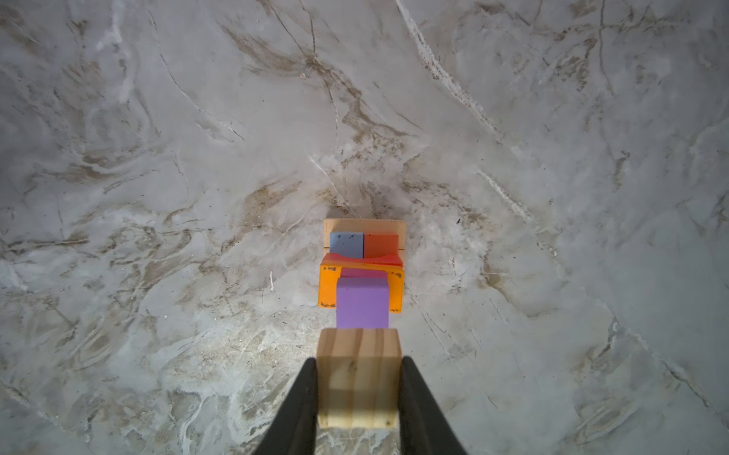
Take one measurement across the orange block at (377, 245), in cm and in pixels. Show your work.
Actual span ≈ 2.9 cm
Edge pixels: (363, 245), (398, 246)
Apparent span = sqrt((398 - 363)^2 + (246 - 245)^2) = 35 px
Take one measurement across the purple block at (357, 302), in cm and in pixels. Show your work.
Actual span ≈ 2.9 cm
Edge pixels: (336, 302), (388, 302)
Apparent span = 388 - 336 = 52 px
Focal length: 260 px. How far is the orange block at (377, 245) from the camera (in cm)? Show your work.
Depth = focal length * actual span / apparent span = 260 * 2.9 / 35 = 21.5 cm
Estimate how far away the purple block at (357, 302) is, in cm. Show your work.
Depth = focal length * actual span / apparent span = 260 * 2.9 / 52 = 14.5 cm
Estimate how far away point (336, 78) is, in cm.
23.4
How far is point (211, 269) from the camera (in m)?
0.25
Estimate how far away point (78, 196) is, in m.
0.24
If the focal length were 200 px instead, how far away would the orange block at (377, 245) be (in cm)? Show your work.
Depth = focal length * actual span / apparent span = 200 * 2.9 / 35 = 16.6 cm
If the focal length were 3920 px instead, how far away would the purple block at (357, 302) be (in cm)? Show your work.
Depth = focal length * actual span / apparent span = 3920 * 2.9 / 52 = 218.6 cm
